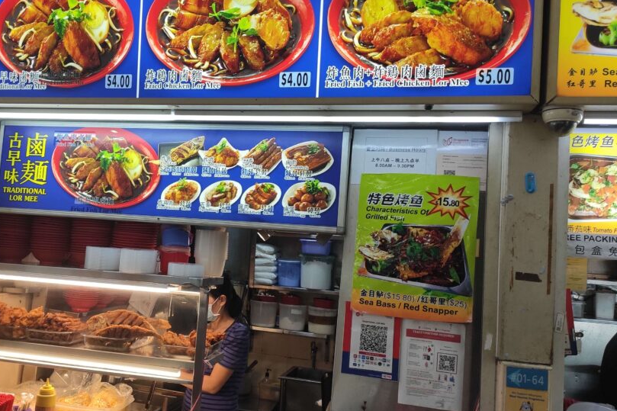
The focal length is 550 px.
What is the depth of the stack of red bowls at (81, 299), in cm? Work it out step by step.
Edges: (64, 298), (99, 298)
Real span ≈ 24.9 cm
Span in the image = 99 − 64 = 35 px
Depth = focal length × real span / span in the image = 550 × 24.9 / 35 = 391.3 cm
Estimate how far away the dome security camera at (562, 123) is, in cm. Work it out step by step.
Edges: (541, 117), (583, 117)
Real span ≈ 21.3 cm
Span in the image = 583 − 541 = 42 px
Depth = focal length × real span / span in the image = 550 × 21.3 / 42 = 278.9 cm
